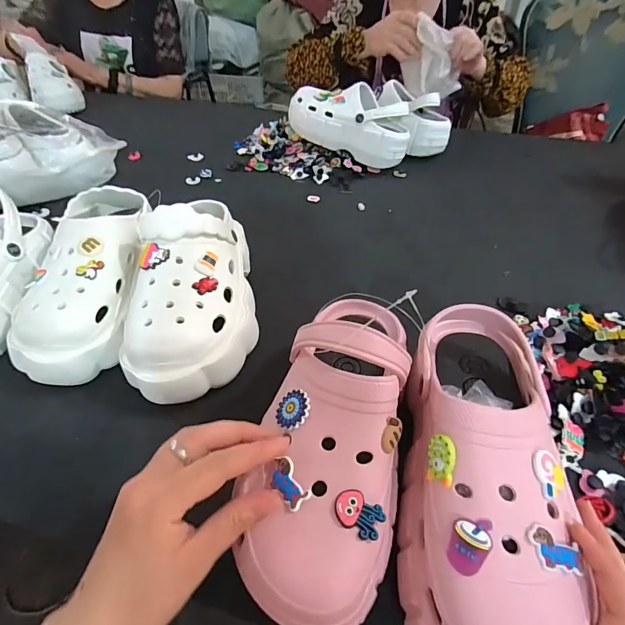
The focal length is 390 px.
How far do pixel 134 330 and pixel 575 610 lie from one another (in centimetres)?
35.7

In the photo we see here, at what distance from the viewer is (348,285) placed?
0.502 meters

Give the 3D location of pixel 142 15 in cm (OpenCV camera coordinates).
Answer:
(-50.0, -87.4, 113.7)

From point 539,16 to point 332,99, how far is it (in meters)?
0.884

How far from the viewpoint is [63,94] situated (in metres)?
0.947

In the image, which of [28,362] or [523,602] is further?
[28,362]

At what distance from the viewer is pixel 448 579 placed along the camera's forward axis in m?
0.209

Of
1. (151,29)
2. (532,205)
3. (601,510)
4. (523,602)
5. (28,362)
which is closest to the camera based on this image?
(523,602)

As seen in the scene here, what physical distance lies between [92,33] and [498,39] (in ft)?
3.752

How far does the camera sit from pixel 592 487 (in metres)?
0.314

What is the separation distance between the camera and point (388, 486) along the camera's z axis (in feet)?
0.798

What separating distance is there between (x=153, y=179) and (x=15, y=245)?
33.7 centimetres

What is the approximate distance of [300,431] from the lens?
0.844ft

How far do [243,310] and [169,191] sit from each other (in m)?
0.401

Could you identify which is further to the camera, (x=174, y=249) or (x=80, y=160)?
(x=80, y=160)

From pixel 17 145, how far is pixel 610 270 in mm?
898

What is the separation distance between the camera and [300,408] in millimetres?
263

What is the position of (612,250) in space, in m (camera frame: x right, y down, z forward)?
(0.427, -0.088, 0.549)

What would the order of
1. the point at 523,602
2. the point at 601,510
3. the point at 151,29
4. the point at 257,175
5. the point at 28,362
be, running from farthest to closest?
1. the point at 151,29
2. the point at 257,175
3. the point at 28,362
4. the point at 601,510
5. the point at 523,602

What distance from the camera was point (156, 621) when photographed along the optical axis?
0.647 ft

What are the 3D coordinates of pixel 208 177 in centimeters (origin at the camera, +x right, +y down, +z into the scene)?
(-19.5, -25.3, 72.6)

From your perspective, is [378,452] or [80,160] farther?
[80,160]

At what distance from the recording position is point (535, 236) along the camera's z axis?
22.90 inches
